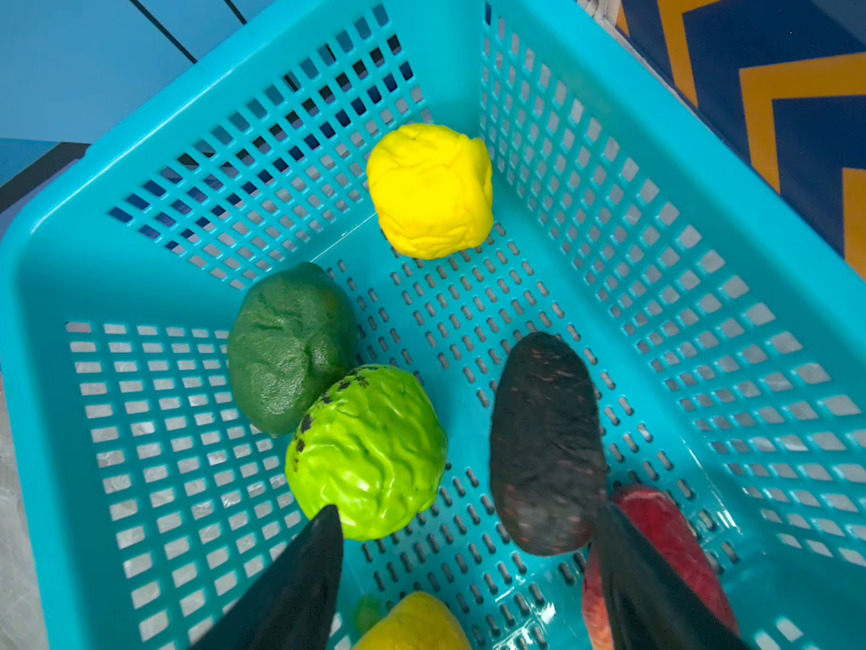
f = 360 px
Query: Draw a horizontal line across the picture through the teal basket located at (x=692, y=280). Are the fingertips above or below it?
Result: Below
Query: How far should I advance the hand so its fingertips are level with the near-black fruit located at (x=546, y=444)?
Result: 5.0 cm
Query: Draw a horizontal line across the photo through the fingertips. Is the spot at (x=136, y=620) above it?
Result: No
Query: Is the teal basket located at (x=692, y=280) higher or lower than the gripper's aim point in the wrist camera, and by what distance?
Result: Up 3.8 cm
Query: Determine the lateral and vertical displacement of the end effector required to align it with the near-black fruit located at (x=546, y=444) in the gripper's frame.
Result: Right 3.0 cm; down 2.2 cm
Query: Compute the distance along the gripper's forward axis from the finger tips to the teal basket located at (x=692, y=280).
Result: 6.8 cm
